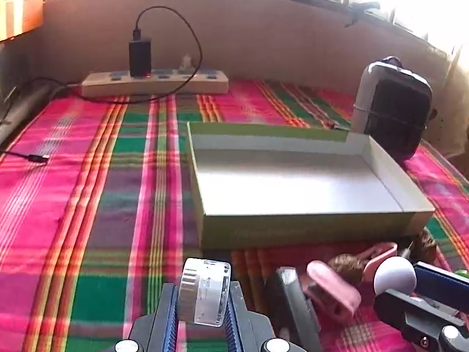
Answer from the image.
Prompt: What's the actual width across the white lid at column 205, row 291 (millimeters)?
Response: 19 mm

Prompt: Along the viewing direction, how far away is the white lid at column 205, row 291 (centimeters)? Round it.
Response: 10 cm

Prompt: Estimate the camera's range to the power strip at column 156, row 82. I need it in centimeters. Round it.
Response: 44 cm

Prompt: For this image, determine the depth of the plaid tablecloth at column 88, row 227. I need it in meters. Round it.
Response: 0.23 m

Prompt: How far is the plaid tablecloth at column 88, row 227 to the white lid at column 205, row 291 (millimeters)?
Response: 155 mm

